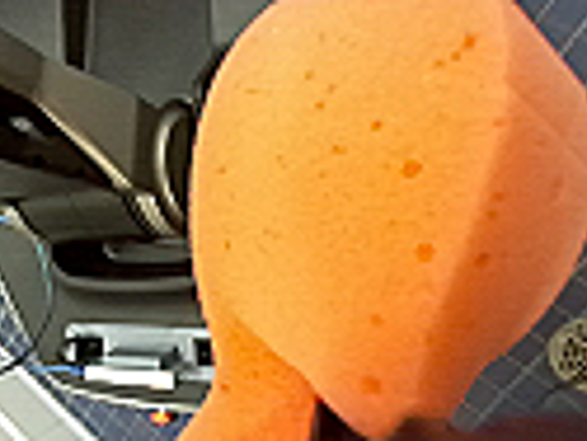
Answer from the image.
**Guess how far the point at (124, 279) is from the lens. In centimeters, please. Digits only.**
42.1

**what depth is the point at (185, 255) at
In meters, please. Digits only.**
0.454

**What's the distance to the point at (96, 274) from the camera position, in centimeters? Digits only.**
43.7

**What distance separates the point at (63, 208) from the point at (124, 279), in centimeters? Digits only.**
10.2

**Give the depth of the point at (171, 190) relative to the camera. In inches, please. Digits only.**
13.2

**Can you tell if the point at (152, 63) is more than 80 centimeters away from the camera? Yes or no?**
no

